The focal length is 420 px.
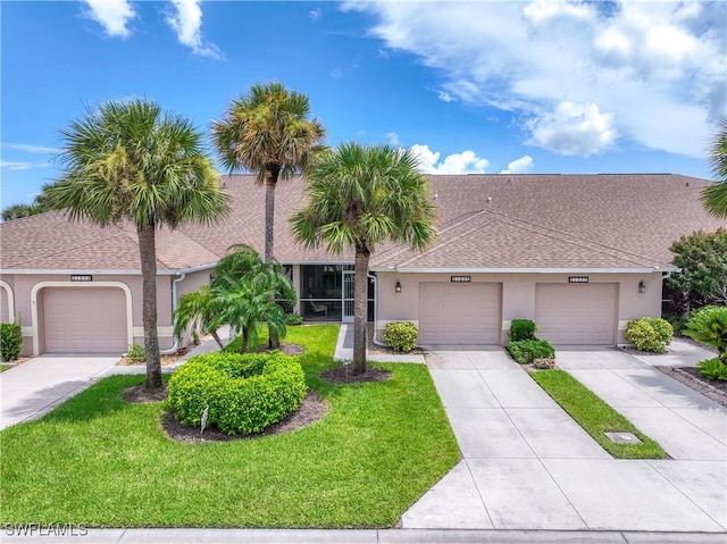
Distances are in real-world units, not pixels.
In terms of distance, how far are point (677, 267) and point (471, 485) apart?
1294cm

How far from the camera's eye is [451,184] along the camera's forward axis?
74.7ft

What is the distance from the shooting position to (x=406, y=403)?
9.15 meters

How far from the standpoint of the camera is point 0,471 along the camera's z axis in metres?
6.40

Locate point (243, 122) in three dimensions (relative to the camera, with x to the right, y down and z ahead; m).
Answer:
(-3.23, -4.04, 11.44)

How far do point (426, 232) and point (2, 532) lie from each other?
885cm

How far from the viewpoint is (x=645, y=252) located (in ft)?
54.1

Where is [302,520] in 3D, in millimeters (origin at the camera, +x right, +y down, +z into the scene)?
(-759, 3109, 5305)

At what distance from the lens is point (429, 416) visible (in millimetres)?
8531

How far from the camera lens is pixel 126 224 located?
16.2 metres

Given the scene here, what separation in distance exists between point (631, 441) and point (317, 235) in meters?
7.79

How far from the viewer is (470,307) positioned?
1434 centimetres

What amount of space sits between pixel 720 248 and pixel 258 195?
63.9 ft

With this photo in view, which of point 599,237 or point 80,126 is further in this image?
point 599,237

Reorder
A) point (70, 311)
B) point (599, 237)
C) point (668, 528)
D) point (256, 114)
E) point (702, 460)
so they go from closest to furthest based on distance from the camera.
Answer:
point (668, 528)
point (702, 460)
point (256, 114)
point (70, 311)
point (599, 237)

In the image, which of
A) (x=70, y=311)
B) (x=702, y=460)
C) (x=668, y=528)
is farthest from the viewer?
(x=70, y=311)

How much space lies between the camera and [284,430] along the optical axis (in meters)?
7.85

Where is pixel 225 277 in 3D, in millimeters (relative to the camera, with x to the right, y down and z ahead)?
(-3713, 153, 11422)

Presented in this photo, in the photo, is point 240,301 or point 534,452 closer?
point 534,452

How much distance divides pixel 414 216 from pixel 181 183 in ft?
17.1

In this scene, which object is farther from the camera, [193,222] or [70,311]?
[70,311]

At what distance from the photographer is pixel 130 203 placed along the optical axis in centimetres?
886

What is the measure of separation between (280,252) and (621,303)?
1285 centimetres
